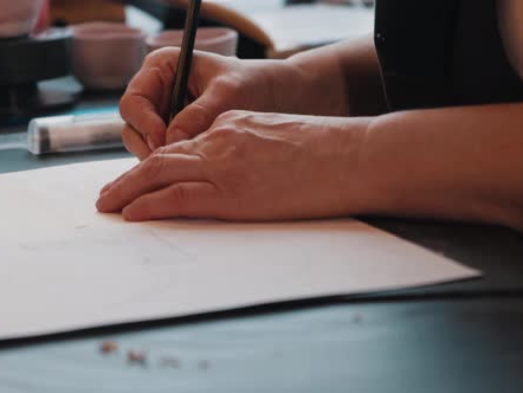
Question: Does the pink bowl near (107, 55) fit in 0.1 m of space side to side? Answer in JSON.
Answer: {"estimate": true}

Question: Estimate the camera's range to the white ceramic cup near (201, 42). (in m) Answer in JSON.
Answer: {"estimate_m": 1.19}

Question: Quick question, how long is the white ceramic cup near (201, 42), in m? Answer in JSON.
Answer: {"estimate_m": 0.08}

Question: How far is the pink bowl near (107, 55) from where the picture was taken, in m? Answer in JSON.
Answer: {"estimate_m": 1.29}

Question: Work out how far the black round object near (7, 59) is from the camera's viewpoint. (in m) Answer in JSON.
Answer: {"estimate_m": 1.21}

